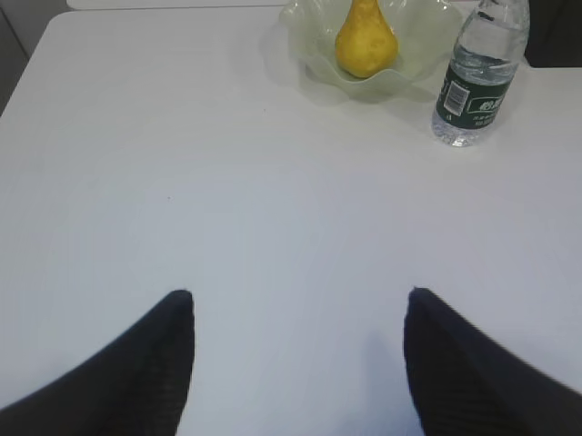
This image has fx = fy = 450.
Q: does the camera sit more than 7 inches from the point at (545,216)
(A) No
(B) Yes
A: B
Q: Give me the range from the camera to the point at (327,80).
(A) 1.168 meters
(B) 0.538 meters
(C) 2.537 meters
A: B
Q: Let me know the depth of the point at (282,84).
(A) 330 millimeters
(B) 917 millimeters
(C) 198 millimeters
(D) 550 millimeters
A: D
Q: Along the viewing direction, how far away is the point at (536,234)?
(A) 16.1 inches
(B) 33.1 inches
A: A
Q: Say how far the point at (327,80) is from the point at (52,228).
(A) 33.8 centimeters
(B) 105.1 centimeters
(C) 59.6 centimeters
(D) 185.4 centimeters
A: A
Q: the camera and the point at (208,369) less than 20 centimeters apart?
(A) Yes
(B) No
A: B
